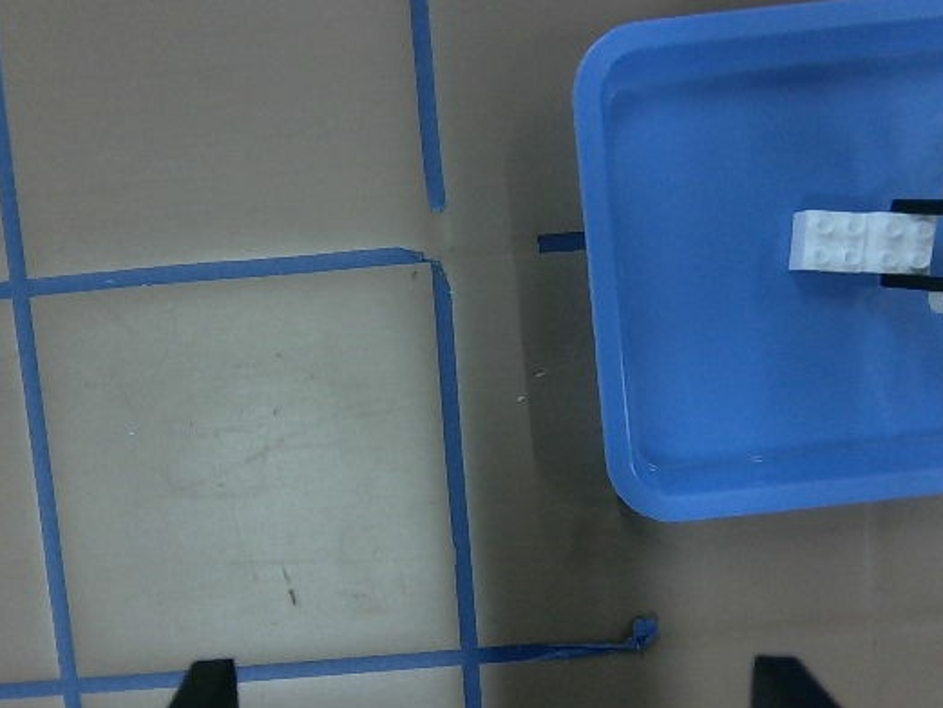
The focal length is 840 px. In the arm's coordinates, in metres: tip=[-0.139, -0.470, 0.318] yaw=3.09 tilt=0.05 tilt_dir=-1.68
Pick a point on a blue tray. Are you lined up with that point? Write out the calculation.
Blue tray: pixel (768, 388)
Going straight down, the gripper lands at: (458, 430)
Gap right in the image ≈ 0.178 m
Gap up in the image ≈ 0.020 m
Image right, in the arm's axes = (cos(yaw), sin(yaw)) = (cos(3.09), sin(3.09)) = (-0.999, 0.052)
Image up, in the arm's axes = (-sin(yaw), cos(yaw)) = (-0.052, -0.999)
Move = gap right · image right + gap up · image up = 0.178 · (-0.999, 0.052) + 0.020 · (-0.052, -0.999) = (-0.179, -0.011) m
Target = tip + move = (-0.139, -0.470) + (-0.179, -0.011) = (-0.318, -0.481) m
Length of the move = √((-0.179)² + (-0.011)²) = 0.179 m
Lined up (within 0.02 m)? 0.179 ≥ 0.02, so no
